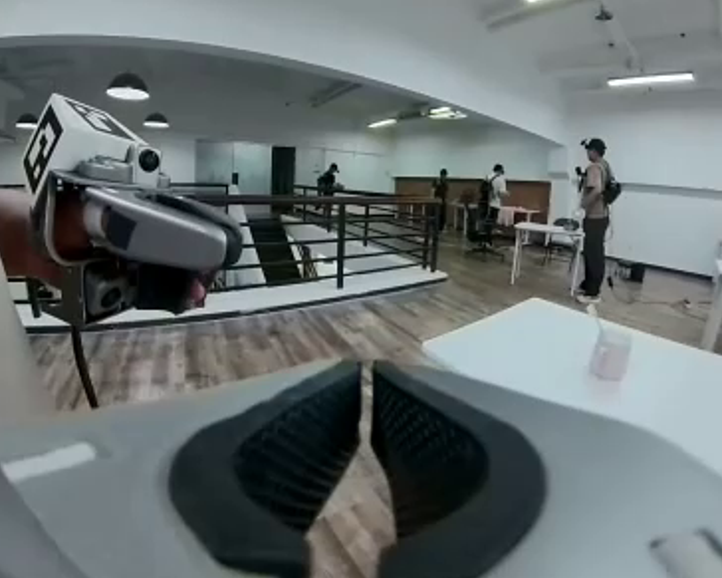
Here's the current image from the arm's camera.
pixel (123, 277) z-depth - 0.2 m
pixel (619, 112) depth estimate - 3.7 m
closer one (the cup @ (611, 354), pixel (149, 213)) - pixel (149, 213)
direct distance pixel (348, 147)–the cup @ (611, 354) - 5.1 m
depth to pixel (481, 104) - 3.2 m
